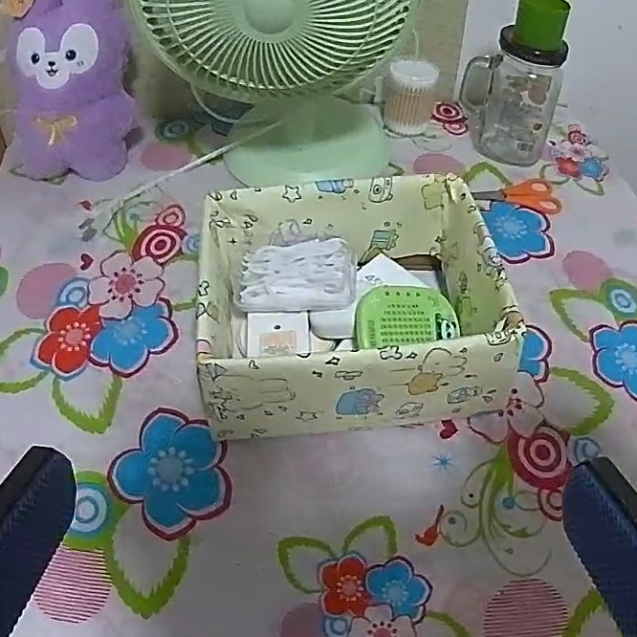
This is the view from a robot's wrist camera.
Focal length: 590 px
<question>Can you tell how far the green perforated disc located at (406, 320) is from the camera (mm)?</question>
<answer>Close to 405 mm.</answer>
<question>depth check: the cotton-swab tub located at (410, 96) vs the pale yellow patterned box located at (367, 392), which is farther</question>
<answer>I think the cotton-swab tub.</answer>
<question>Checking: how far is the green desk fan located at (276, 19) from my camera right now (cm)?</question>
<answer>Approximately 38.4 cm.</answer>
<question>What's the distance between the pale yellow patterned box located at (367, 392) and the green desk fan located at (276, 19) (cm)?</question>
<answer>Approximately 26.1 cm.</answer>
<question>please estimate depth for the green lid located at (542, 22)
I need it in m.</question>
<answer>Depth: 0.492 m.</answer>
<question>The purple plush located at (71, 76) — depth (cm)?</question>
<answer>Estimated at 51.3 cm.</answer>
